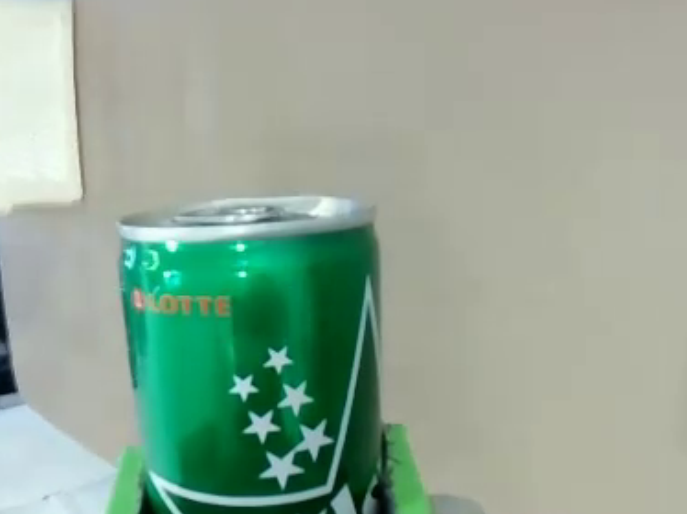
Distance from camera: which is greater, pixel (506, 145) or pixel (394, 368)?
pixel (394, 368)
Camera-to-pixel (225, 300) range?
104 millimetres
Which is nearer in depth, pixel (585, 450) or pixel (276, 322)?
pixel (276, 322)
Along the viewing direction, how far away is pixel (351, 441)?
115 millimetres
